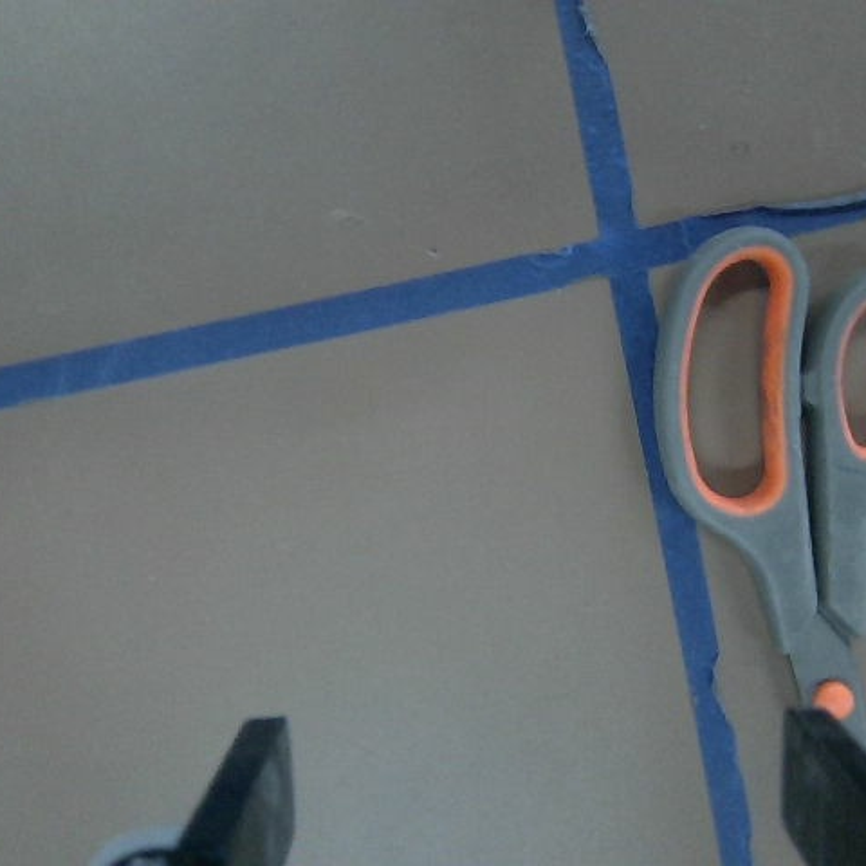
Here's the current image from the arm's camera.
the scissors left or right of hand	Right
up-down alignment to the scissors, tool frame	Up by 0.030 meters
